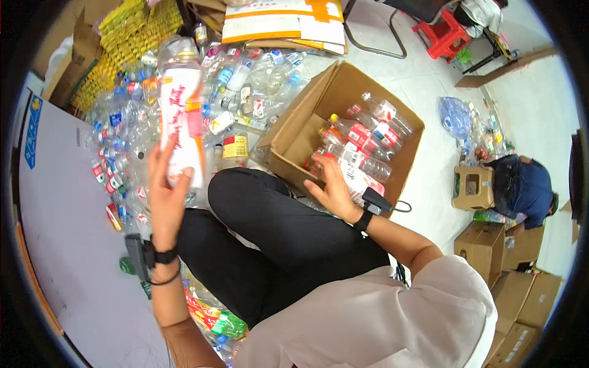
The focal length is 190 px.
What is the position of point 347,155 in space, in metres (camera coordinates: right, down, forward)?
(0.152, -0.068, 0.559)

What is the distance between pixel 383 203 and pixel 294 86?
28.62 inches

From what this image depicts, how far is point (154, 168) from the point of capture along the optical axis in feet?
0.69

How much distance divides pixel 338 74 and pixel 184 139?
533 millimetres

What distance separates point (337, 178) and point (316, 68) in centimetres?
82.9

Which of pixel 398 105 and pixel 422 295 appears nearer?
pixel 422 295

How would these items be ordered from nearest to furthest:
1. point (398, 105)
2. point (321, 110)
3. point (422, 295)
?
point (422, 295)
point (398, 105)
point (321, 110)

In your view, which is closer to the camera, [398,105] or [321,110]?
[398,105]

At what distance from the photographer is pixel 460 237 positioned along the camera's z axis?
1.01 meters

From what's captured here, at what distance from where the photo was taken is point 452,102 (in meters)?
1.00

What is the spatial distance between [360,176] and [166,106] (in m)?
0.48

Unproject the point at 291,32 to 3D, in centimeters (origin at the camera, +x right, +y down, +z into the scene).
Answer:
(-3.1, -74.1, 75.8)

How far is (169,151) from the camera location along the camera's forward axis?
0.22 m

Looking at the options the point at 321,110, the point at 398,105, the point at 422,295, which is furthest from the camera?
the point at 321,110

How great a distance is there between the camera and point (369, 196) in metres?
0.37

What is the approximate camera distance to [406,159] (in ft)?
1.71

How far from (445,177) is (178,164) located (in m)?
1.42

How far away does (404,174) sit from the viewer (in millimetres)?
493

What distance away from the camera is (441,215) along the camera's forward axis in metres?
1.00

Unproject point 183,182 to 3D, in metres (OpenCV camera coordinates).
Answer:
(-0.157, 0.007, 0.227)

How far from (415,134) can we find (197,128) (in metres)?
0.62

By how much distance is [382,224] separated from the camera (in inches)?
14.05
